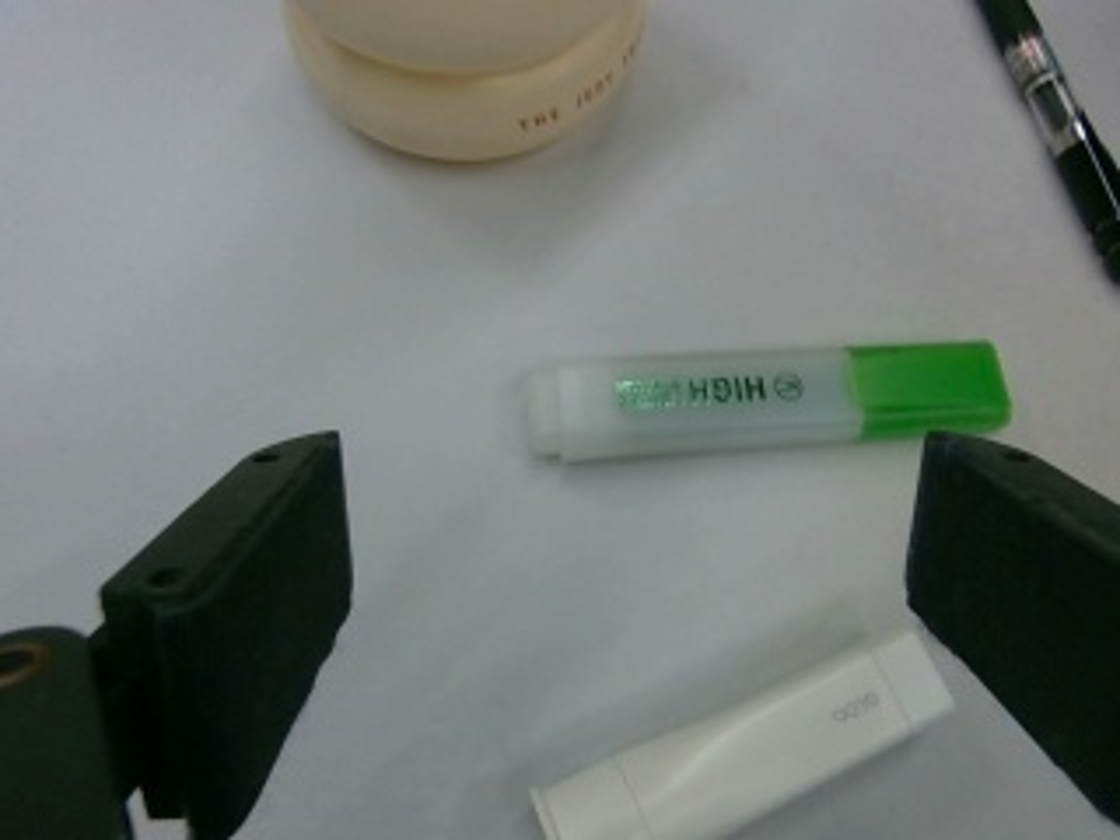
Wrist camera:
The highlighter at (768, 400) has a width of 2.4 centimeters.
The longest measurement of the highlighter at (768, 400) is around 12.0 centimeters.
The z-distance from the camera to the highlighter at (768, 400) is 18.5 centimeters.
